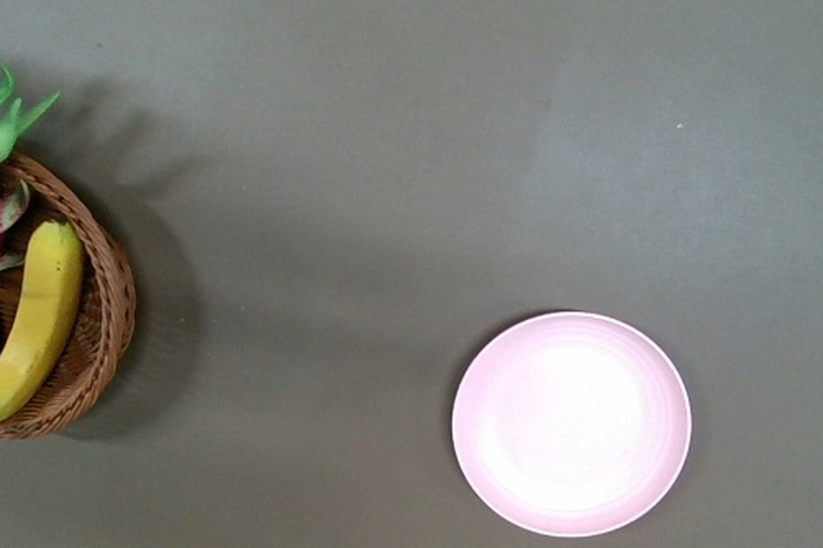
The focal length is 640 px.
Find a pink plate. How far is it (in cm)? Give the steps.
Position in the image: (571, 411)
Edge pixels: (453, 424), (691, 424)
Span in pixels = 691 - 453 = 238 px
Actual span: about 19.7 cm
Distance = focal length * actual span / span in pixels = 640 * 19.7 / 238 = 53.0 cm
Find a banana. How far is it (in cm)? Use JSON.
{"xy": [50, 297], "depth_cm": 51.1}
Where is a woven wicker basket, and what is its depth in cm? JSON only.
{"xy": [104, 325], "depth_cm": 50.0}
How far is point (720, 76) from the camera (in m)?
0.486
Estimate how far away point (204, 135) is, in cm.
53.5
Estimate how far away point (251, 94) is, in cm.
52.5
